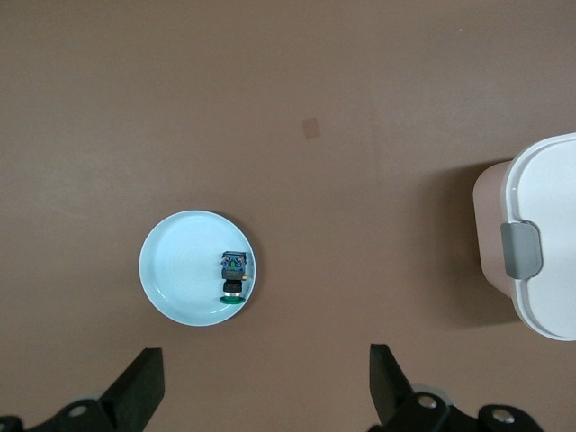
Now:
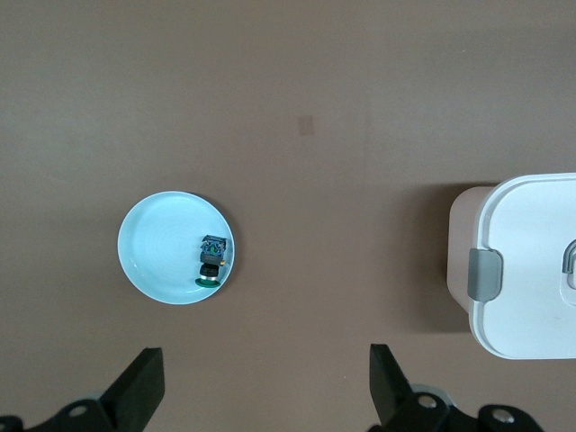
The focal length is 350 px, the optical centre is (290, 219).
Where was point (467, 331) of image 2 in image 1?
[513, 320]
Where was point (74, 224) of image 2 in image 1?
[96, 257]
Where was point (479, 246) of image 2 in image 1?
[510, 219]
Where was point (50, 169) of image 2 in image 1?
[69, 206]
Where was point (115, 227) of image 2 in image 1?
[135, 255]
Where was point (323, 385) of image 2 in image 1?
[366, 396]
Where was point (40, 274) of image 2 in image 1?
[68, 311]
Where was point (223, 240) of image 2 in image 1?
[243, 254]
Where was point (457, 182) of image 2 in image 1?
[475, 162]
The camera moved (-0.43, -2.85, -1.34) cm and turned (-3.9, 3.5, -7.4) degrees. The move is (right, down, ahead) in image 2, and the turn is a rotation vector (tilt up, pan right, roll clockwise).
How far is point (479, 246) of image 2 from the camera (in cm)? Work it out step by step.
Match in image 1: (510, 219)
Lens distortion: small
Corrected for the turn = (510, 219) rotated by (3.9, -3.5, 7.4) degrees = (481, 222)
Shift in y = 222 - 246 = -24 px
Pixels from centre = 222 - 219 = 3 px
Depth = (focal length · move down - pixels from centre · move ahead) / shift = (350 · (-2.85) - 3 · (-1.34)) / (-24) = (-997.5 - (-4.02)) / (-24) = -993.48 / (-24) = 41.4 cm
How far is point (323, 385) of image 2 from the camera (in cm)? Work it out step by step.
Match in image 1: (366, 396)
Lens distortion: small
Corrected for the turn = (366, 396) rotated by (3.9, -3.5, 7.4) degrees = (321, 372)
Shift in y = 372 - 385 = -13 px
Pixels from centre = 372 - 219 = 153 px
Depth = (focal length · move down - pixels from centre · move ahead) / shift = (350 · (-2.85) - 153 · (-1.34)) / (-13) = (-997.5 - (-205.02)) / (-13) = -792.48 / (-13) = 61.0 cm
